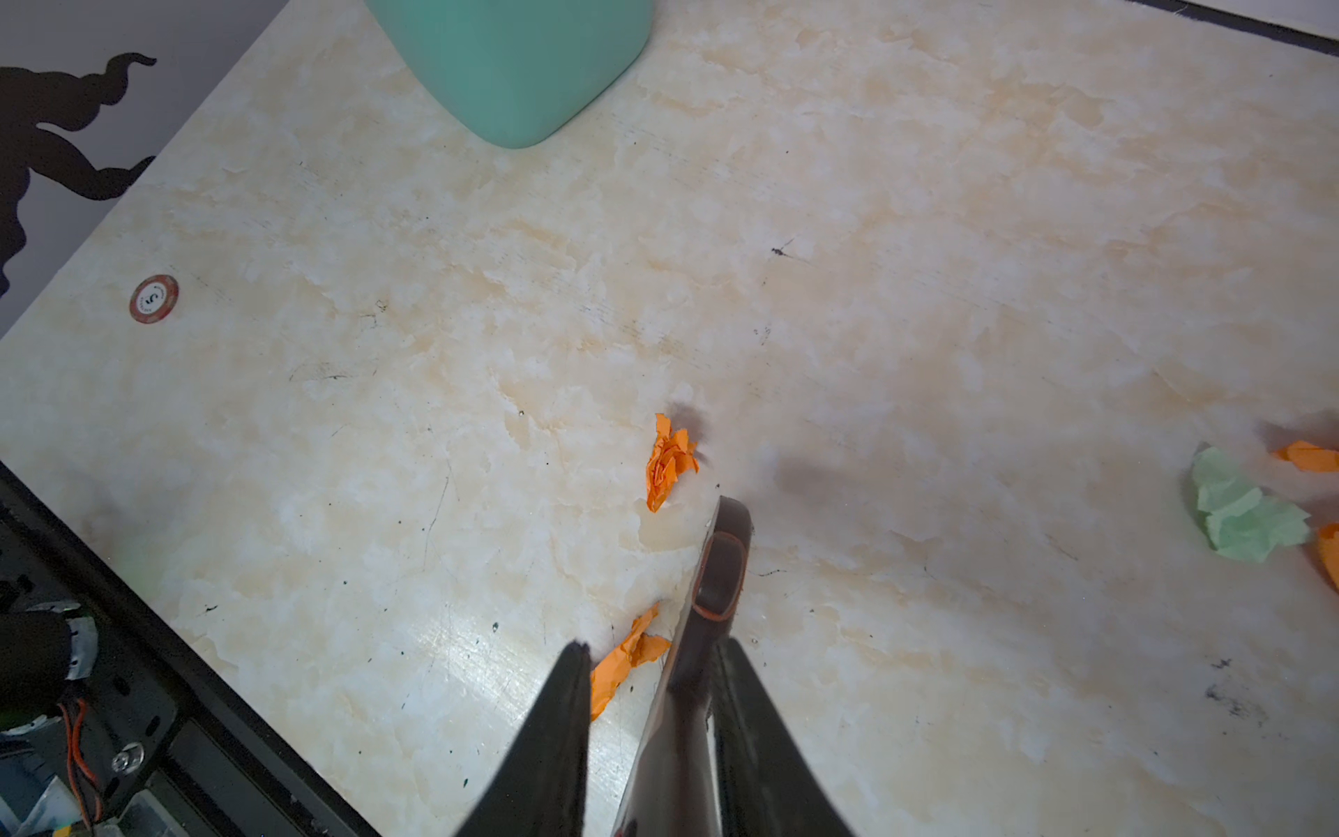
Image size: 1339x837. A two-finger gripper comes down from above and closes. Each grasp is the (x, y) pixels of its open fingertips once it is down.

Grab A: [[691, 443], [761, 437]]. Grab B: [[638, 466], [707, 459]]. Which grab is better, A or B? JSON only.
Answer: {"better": "B", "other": "finger_hits_object"}

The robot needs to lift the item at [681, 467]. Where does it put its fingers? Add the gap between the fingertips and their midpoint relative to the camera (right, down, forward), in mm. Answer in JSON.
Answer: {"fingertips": [[635, 460], [713, 476]], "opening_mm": 50, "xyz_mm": [14, 41, 293]}

